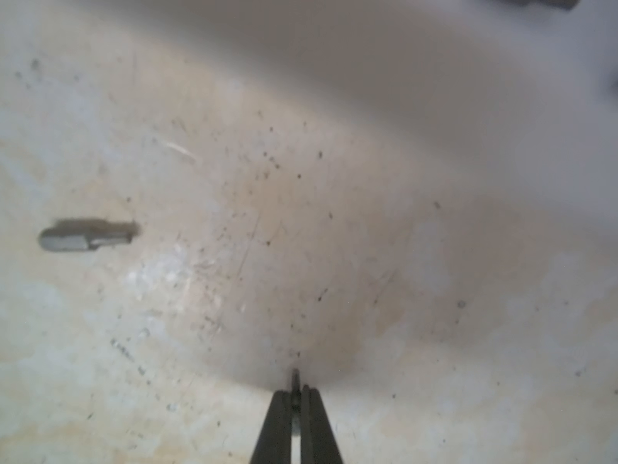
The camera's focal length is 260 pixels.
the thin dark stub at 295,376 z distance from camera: 93 millimetres
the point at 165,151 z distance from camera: 73 millimetres
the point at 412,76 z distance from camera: 72 millimetres
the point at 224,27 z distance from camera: 65 millimetres
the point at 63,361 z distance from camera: 88 millimetres
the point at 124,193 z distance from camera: 75 millimetres
